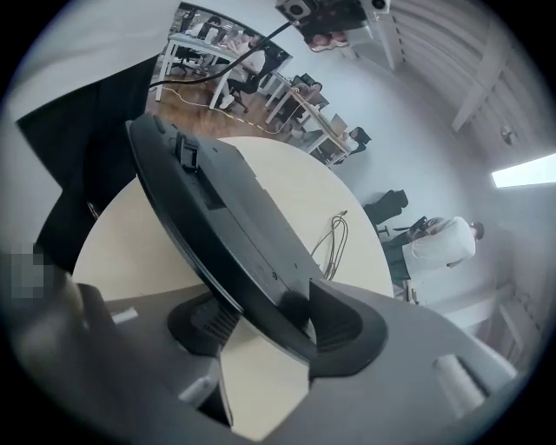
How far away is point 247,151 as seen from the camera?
0.21m

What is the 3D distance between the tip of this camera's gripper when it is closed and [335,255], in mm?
213

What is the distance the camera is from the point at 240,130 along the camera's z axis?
4.304ft

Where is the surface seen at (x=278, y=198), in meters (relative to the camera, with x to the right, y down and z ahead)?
(0.000, -0.035, 0.222)

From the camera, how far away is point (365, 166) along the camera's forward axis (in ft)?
6.80

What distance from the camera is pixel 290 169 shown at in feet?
0.95

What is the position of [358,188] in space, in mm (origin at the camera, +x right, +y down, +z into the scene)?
(1534, -597, 2251)

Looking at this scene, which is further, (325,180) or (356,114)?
(356,114)

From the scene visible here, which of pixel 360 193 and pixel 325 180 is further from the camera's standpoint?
pixel 360 193

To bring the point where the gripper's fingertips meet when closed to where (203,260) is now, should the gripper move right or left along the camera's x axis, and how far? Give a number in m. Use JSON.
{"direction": "left", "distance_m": 0.029}

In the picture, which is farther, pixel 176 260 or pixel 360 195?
pixel 360 195

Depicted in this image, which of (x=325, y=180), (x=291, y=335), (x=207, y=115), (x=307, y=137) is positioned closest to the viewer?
(x=291, y=335)

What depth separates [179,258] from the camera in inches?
3.84

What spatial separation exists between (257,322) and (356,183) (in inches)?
108.85

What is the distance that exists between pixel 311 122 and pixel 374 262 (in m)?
2.82

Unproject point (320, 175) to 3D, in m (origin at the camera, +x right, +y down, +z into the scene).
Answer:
(0.134, -0.142, 0.399)

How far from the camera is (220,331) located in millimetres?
66

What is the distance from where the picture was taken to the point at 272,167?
0.806ft

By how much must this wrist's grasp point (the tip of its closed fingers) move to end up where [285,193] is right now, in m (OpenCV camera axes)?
(0.020, -0.101, 0.135)

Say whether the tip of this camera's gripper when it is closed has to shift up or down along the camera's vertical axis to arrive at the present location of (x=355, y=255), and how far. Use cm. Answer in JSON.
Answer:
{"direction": "down", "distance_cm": 5.3}

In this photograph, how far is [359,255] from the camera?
1.187ft

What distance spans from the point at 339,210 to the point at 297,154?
8.36 inches

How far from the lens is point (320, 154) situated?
1.89 meters

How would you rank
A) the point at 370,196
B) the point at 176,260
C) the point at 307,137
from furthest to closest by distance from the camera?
the point at 370,196 → the point at 307,137 → the point at 176,260

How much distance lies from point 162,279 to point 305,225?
0.724ft

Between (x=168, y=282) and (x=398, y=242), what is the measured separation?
209.6 centimetres

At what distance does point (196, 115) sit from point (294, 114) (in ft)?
5.14
